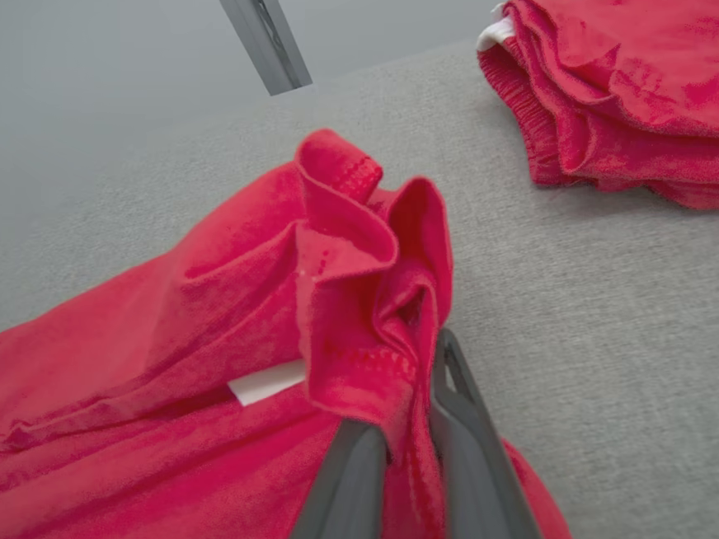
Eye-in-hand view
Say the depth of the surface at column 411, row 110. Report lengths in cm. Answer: It's about 24.1 cm away.
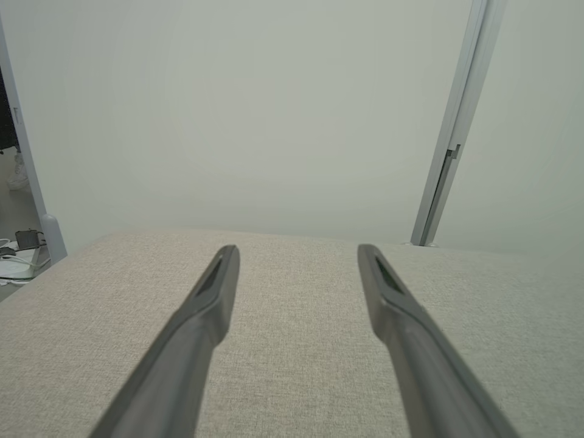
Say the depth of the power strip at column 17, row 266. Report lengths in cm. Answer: It's about 97.8 cm away.
